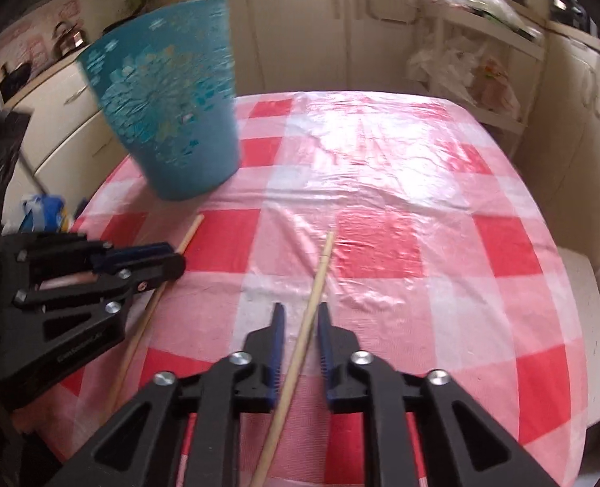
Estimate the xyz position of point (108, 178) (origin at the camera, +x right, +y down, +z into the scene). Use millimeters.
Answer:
(-257, -89, 253)

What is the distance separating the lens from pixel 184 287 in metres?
0.149

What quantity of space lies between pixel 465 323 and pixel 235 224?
16.7 centimetres

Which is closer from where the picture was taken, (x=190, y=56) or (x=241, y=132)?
(x=190, y=56)

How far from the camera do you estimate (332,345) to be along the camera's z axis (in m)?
0.090

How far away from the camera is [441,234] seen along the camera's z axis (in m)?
0.155

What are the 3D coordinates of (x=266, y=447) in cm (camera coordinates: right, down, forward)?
(-1.6, 9.7, 8.8)

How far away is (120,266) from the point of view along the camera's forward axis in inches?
4.46

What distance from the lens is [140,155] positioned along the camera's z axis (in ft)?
0.527

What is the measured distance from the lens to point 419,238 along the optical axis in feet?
0.509

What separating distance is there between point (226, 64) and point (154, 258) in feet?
0.495

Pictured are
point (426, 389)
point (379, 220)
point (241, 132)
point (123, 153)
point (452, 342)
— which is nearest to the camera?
point (426, 389)

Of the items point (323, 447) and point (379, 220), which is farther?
point (379, 220)

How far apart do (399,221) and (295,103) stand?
0.240 metres

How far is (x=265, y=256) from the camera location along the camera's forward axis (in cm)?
15.9

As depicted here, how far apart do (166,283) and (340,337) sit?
0.400ft

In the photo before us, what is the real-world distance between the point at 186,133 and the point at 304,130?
139mm

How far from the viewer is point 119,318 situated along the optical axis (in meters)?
0.087

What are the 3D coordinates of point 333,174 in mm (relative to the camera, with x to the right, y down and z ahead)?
(28, -59, 203)

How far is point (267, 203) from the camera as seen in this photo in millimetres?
189

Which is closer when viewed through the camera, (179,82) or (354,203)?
(179,82)

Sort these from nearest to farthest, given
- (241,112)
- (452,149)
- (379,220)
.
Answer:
(379,220), (452,149), (241,112)

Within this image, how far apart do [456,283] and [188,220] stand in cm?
20.0
